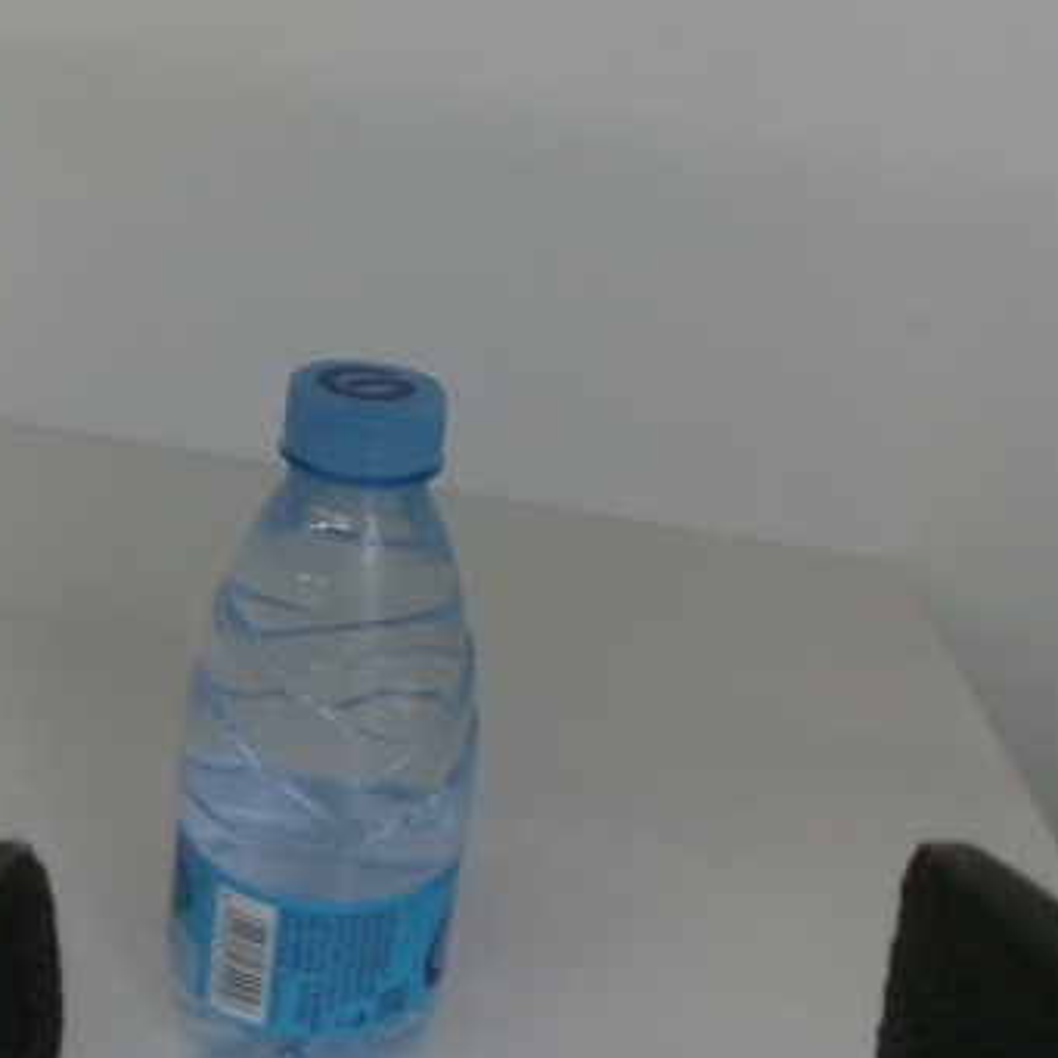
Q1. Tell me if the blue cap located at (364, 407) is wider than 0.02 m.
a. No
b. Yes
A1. b

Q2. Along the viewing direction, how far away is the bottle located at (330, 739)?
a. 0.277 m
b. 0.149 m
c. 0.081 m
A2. a

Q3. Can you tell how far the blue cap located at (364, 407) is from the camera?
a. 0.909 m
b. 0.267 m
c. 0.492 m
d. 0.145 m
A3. b

